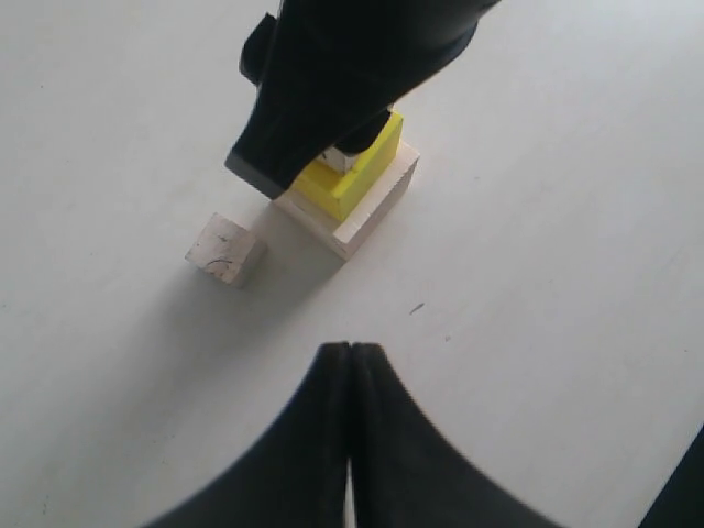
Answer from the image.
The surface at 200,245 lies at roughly 38.8 cm from the camera.
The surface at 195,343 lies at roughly 41.3 cm from the camera.
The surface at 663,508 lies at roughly 39.0 cm from the camera.
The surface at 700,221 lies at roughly 42.8 cm from the camera.
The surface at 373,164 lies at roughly 30.5 cm from the camera.
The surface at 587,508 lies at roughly 39.1 cm from the camera.
